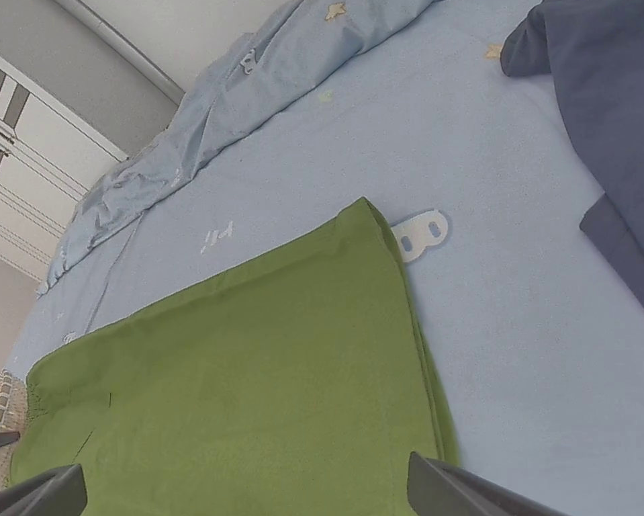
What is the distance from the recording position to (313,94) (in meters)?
0.47

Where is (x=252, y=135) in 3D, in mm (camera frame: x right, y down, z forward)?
(-99, -187, 511)

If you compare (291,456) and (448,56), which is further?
(448,56)

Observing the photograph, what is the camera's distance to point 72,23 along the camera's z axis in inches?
44.67

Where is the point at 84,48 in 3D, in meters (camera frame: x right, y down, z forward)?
(-0.958, -0.954, 1.164)

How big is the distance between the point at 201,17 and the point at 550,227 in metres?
1.59

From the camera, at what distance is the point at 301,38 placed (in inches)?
18.73

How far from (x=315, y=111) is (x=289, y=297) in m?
0.28

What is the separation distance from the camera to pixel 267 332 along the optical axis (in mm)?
228

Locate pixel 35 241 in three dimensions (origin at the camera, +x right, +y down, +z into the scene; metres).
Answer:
(-1.676, -0.143, 1.622)

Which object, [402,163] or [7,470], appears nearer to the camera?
[402,163]

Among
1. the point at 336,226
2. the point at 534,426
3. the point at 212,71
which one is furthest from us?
the point at 212,71

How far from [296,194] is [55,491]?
0.30 meters

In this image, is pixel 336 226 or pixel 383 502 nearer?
pixel 383 502

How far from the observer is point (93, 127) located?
3.611 feet

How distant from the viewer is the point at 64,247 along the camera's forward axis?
0.86 metres

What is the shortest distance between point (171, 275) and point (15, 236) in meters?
2.04

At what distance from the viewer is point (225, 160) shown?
1.697ft

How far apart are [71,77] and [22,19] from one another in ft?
1.18

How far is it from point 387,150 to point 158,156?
0.51 metres

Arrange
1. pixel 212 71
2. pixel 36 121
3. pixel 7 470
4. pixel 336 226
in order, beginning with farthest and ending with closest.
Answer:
1. pixel 36 121
2. pixel 212 71
3. pixel 7 470
4. pixel 336 226

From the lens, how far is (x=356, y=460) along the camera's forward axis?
5.77 inches

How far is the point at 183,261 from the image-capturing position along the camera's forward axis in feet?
1.29
